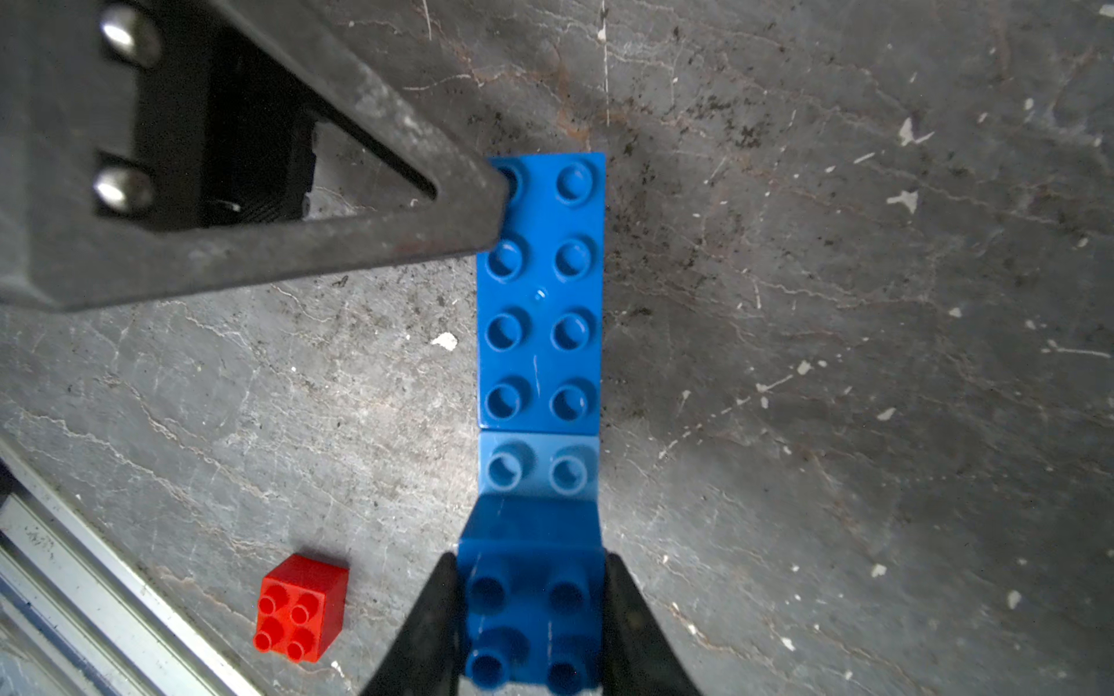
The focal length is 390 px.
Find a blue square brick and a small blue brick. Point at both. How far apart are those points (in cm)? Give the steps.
Blue square brick: pixel (531, 549), depth ≈ 8.3 cm
Small blue brick: pixel (539, 279), depth ≈ 9.5 cm
Difference across the image ≈ 5.6 cm
Depth difference = 9.5 - 8.3 = 1.2 cm
Distance = √(difference across the image² + depth difference²) = √(5.6² + 1.2²) = 5.7 cm
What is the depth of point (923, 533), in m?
0.163
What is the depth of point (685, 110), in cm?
16.4
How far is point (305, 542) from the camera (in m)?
0.196
